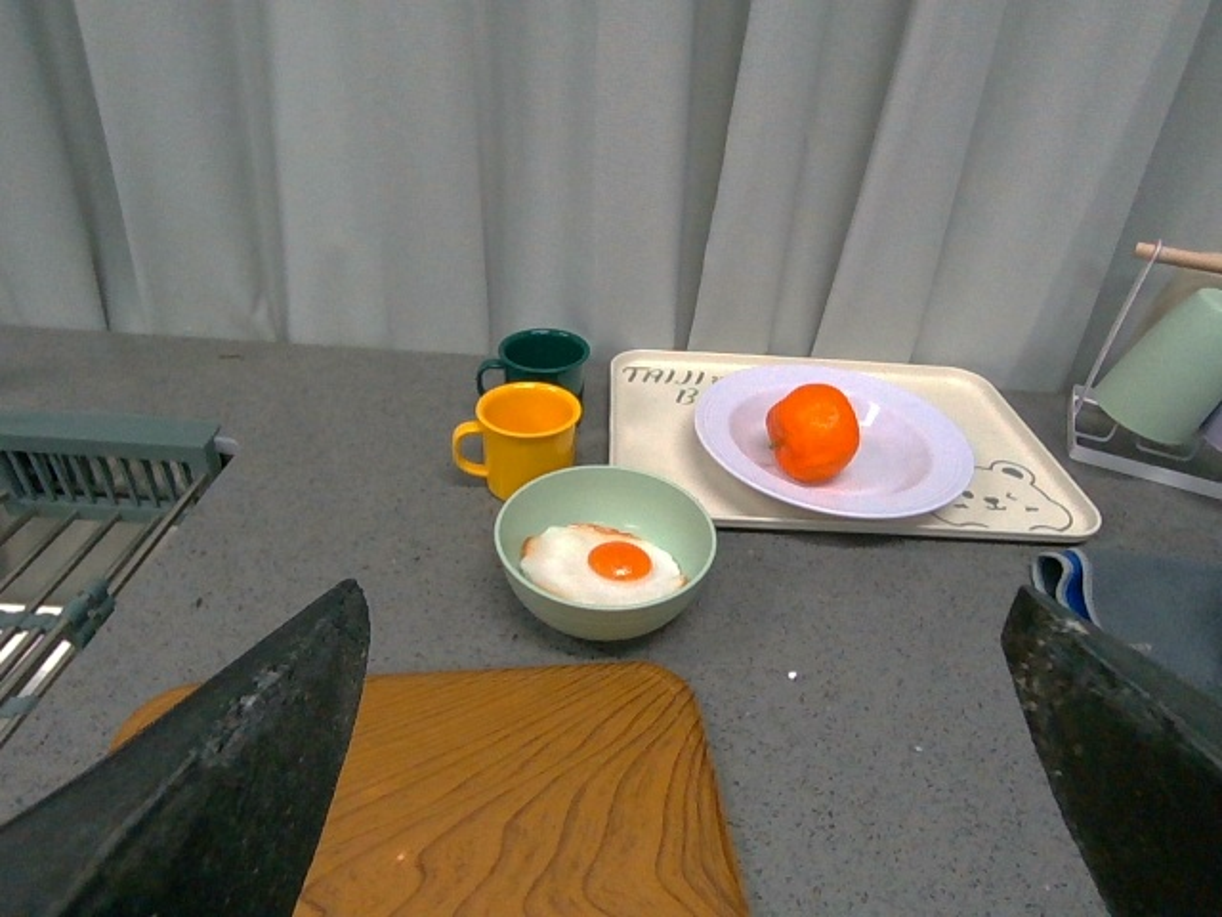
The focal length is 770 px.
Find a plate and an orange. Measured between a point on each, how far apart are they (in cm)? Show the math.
Plate: at (913, 463), depth ≈ 63.3 cm
Orange: at (812, 421), depth ≈ 57.2 cm
Gap across the image ≈ 10.6 cm
Depth gap = 63.3 - 57.2 = 6.1 cm
Total distance = √(gap across the image² + depth gap²) = √(10.6² + 6.1²) = 12.2 cm
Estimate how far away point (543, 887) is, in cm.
32.4
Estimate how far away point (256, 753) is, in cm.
7.2
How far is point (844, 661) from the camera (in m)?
0.456
